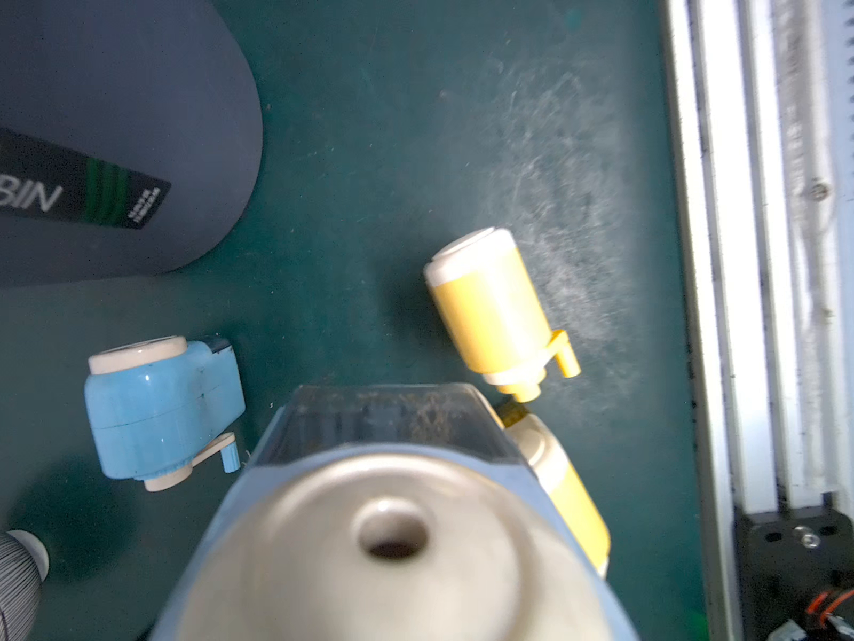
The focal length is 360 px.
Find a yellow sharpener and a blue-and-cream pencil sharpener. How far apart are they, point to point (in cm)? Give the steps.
Yellow sharpener: at (476, 274), depth ≈ 17.1 cm
Blue-and-cream pencil sharpener: at (163, 392), depth ≈ 19.7 cm
Offset across the image ≈ 17.5 cm
Depth offset = 19.7 - 17.1 = 2.6 cm
Distance = √(offset across the image² + depth offset²) = √(17.5² + 2.6²) = 17.7 cm
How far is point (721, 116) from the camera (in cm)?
23.6
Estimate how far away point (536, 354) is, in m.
0.18
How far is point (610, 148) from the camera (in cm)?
24.2
